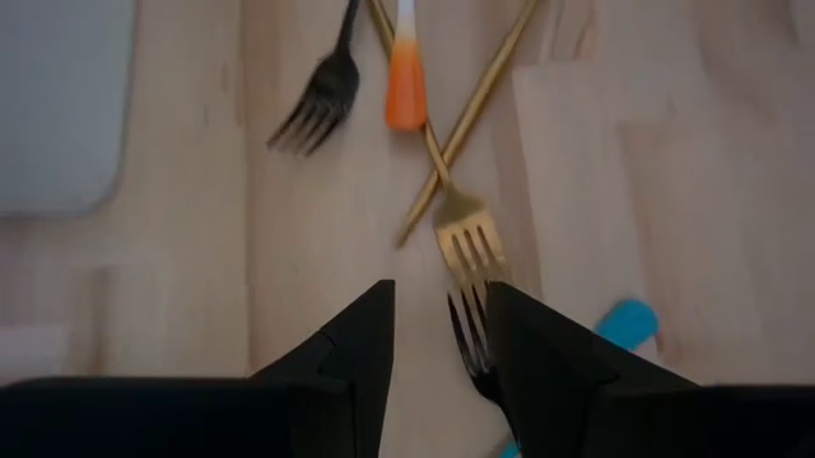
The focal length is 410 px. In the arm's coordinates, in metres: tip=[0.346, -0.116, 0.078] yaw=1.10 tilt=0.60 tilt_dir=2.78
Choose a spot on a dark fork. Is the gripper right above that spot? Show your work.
Dark fork: at (474, 344)
Going straight down, the gripper lands at: (447, 319)
Error right in the picture ≈ 0.011 m
Error up in the picture ≈ -0.011 m
Picture right, in the arm's axes = (cos(yaw), sin(yaw)) = (cos(1.10), sin(1.10)) = (0.454, 0.891)
Picture up, in the arm's axes = (-sin(yaw), cos(yaw)) = (-0.891, 0.454)
Move = error right * picture right + error up * picture up = 0.011 * (0.454, 0.891) + (-0.011) * (-0.891, 0.454) = (0.015, 0.005) m
Goal = tip + move = (0.346, -0.116) + (0.015, 0.005) = (0.361, -0.111) m
Length of the move = sqrt(0.015^2 + 0.005^2) = 0.016 m
Lined up (within 0.02 m)? 0.016 < 0.02, so yes
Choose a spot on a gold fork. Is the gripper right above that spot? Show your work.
Gold fork: at (470, 242)
Going straight down, the gripper lands at: (447, 319)
Error right in the picture ≈ 0.011 m
Error up in the picture ≈ 0.035 m
Picture right, in the arm's axes = (cos(yaw), sin(yaw)) = (cos(1.10), sin(1.10)) = (0.454, 0.891)
Picture up, in the arm's axes = (-sin(yaw), cos(yaw)) = (-0.891, 0.454)
Move = error right * picture right + error up * picture up = 0.011 * (0.454, 0.891) + 0.035 * (-0.891, 0.454) = (-0.026, 0.026) m
Goal = tip + move = (0.346, -0.116) + (-0.026, 0.026) = (0.320, -0.090) m
Length of the move = sqrt((-0.026)^2 + 0.026^2) = 0.037 m
Lined up (within 0.02 m)? 0.037 >= 0.02, so no
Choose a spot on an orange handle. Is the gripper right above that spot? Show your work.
Orange handle: at (405, 87)
Going straight down, the gripper lands at: (447, 319)
Error right in the picture ≈ -0.017 m
Error up in the picture ≈ 0.105 m
Picture right, in the arm's axes = (cos(yaw), sin(yaw)) = (cos(1.10), sin(1.10)) = (0.454, 0.891)
Picture up, in the arm's axes = (-sin(yaw), cos(yaw)) = (-0.891, 0.454)
Move = error right * picture right + error up * picture up = -0.017 * (0.454, 0.891) + 0.105 * (-0.891, 0.454) = (-0.101, 0.033) m
Goal = tip + move = (0.346, -0.116) + (-0.101, 0.033) = (0.245, -0.083) m
Length of the move = sqrt((-0.101)^2 + 0.033^2) = 0.106 m
Lined up (within 0.02 m)? 0.106 >= 0.02, so no
